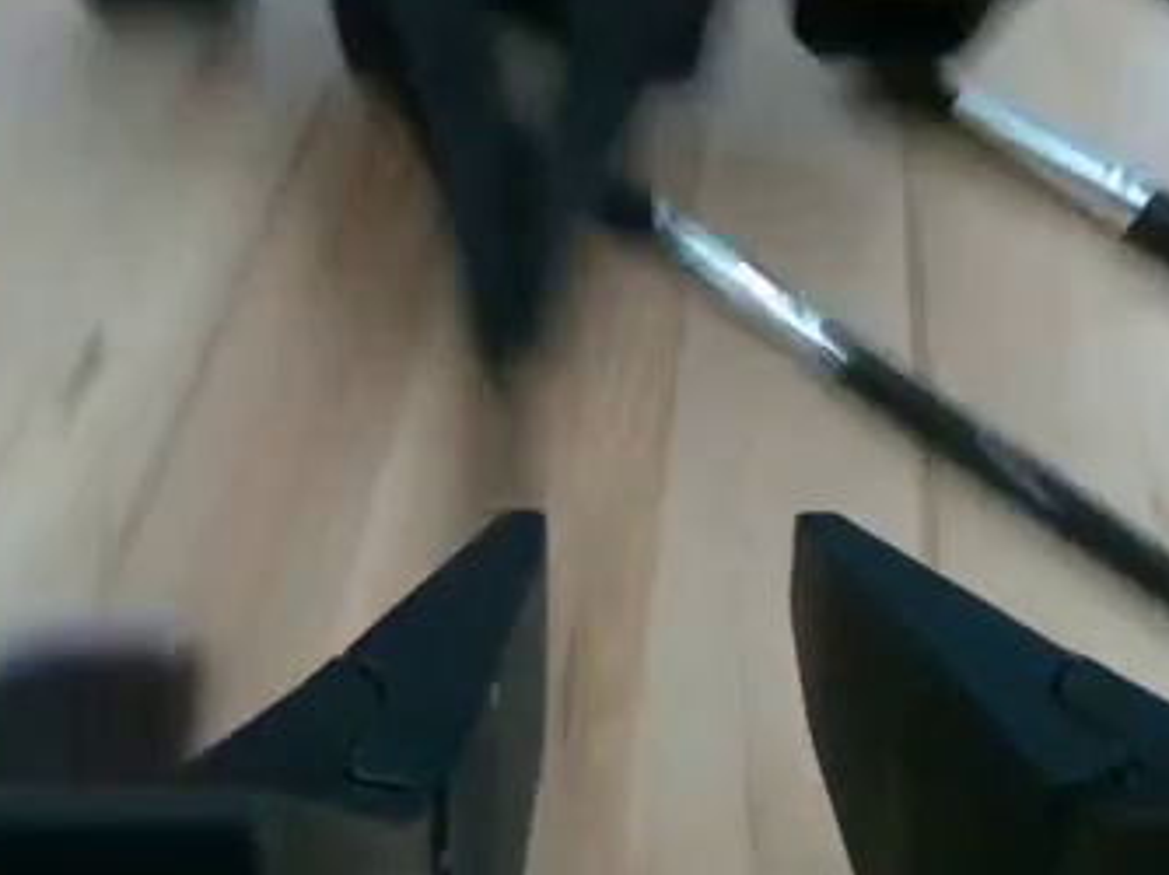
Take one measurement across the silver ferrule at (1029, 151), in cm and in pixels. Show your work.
Actual size ≈ 4.6 cm
Edges: (952, 113), (1143, 208)
Apparent size = √((1143 − 952)² + (208 − 113)²) = 213 px
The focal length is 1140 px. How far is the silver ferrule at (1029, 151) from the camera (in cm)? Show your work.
Depth = focal length × actual size / apparent size = 1140 × 4.6 / 213 = 24.6 cm
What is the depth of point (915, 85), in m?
0.260
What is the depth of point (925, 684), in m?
0.076
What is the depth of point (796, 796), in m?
0.156
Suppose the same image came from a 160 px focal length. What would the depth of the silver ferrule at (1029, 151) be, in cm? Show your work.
Depth = focal length × actual size / apparent size = 160 × 4.6 / 213 = 3.5 cm
